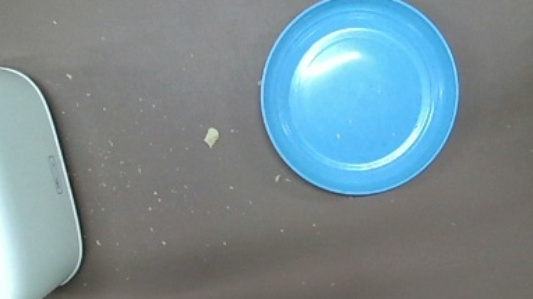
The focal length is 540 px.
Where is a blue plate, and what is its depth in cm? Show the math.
Location: (362, 80)
Endpoints: (261, 94), (458, 94)
Apparent span = 458 - 261 = 197 px
Physical span ≈ 19.8 cm
Depth = focal length * physical span / apparent span = 540 * 19.8 / 197 = 54.3 cm
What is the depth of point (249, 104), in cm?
56.1
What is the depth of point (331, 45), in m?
0.545
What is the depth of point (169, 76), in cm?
55.5
